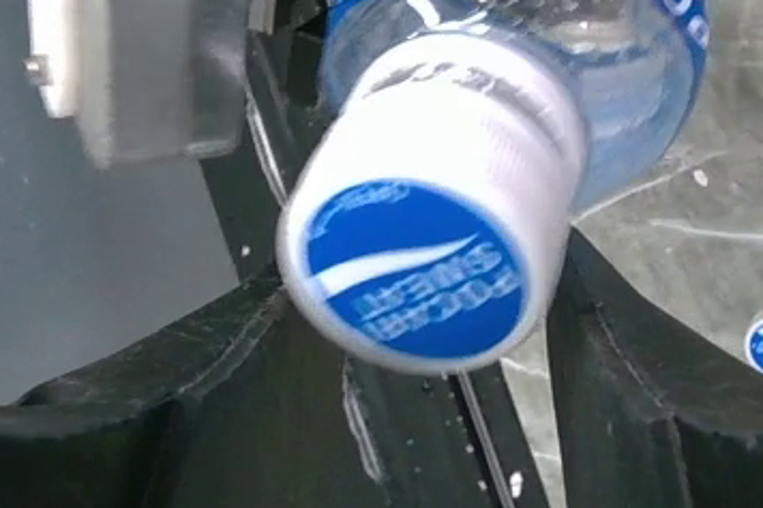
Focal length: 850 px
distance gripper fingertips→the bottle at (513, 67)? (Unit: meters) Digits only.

0.053

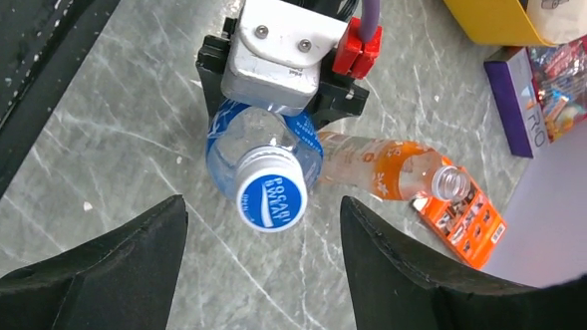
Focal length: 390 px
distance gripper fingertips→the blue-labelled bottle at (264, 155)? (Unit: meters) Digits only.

0.025

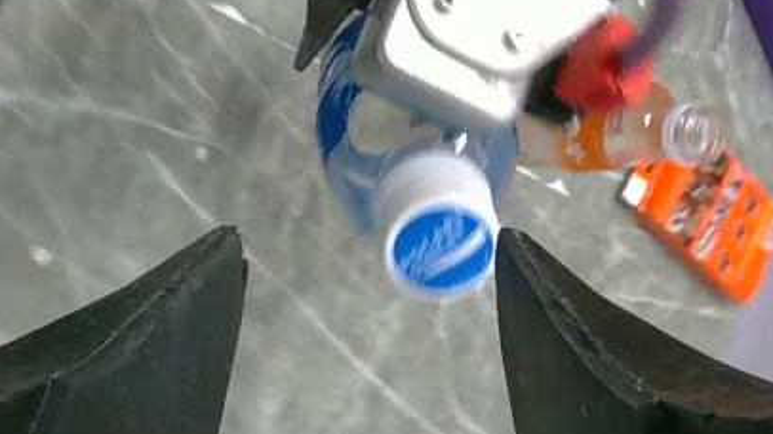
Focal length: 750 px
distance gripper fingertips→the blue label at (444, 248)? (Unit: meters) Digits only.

0.035

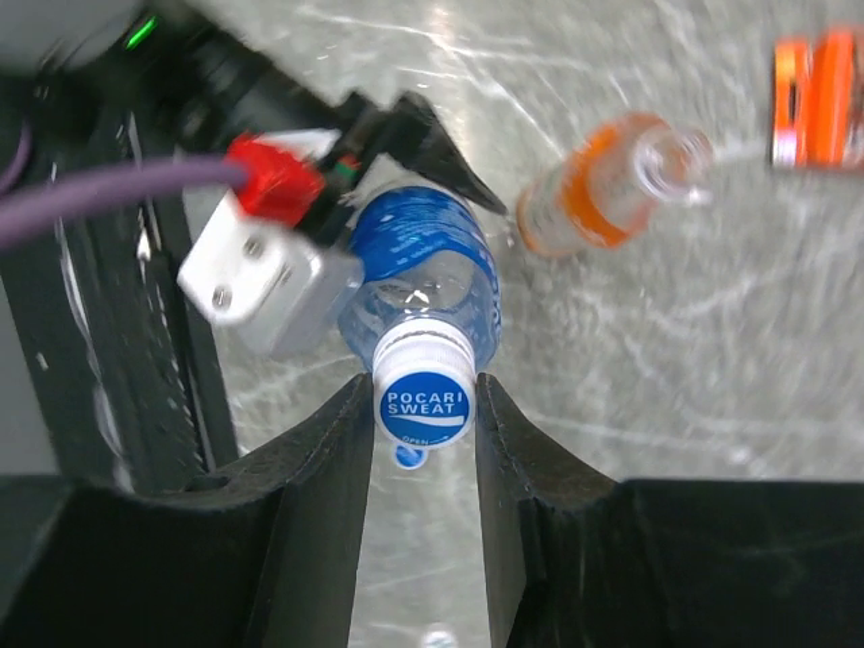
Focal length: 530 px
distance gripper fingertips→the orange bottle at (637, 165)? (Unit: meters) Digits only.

0.150

